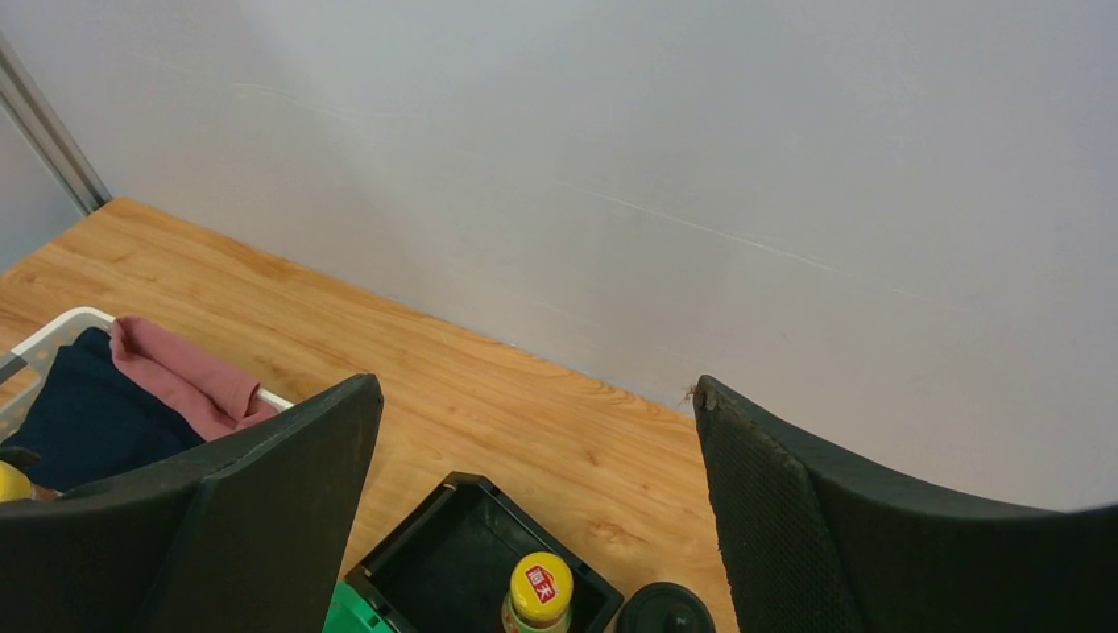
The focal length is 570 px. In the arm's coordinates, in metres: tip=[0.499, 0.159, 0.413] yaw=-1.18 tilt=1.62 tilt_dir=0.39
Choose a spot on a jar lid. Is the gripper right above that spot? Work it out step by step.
Jar lid: at (541, 586)
Spot straight below the gripper: below the picture
Error right in the picture ≈ 0.017 m
Error up in the picture ≈ 0.012 m
Picture right, in the arm's axes = (cos(yaw), sin(yaw)) = (cos(-1.18), sin(-1.18)) = (0.381, -0.925)
Picture up, in the arm's axes = (-sin(yaw), cos(yaw)) = (0.925, 0.381)
Move = error right × picture right + error up × picture up = 0.017 × (0.381, -0.925) + 0.012 × (0.925, 0.381) = (0.018, -0.011) m
Target = tip + move = (0.499, 0.159) + (0.018, -0.011) = (0.517, 0.148) m
Distance to move = √(0.018² + (-0.011)²) = 0.021 m
Lined up (within 0.02 m)? 0.021 ≥ 0.02, so no
